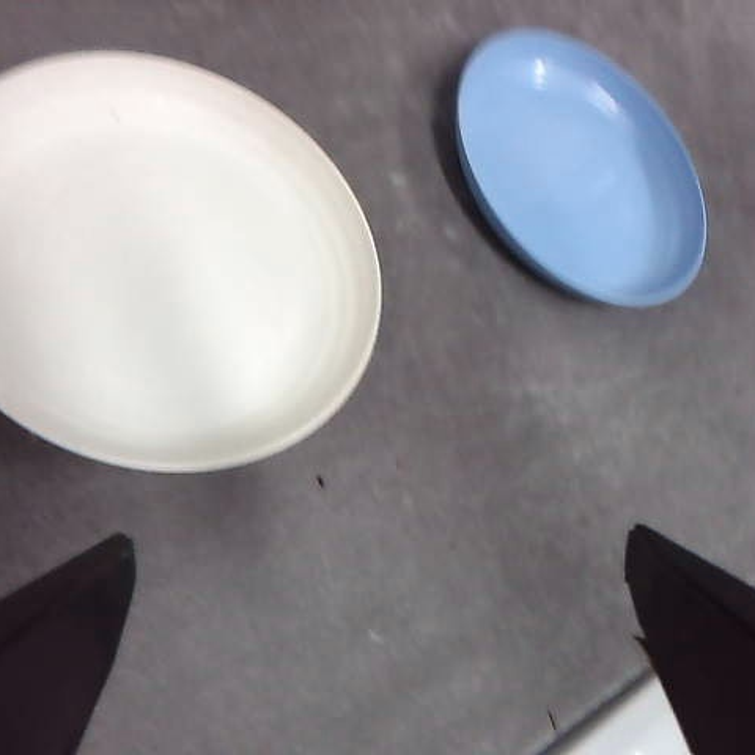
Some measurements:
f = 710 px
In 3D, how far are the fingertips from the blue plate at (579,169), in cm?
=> 43.5
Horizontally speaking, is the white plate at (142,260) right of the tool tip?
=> No.
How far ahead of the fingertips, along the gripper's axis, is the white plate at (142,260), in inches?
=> 8.9
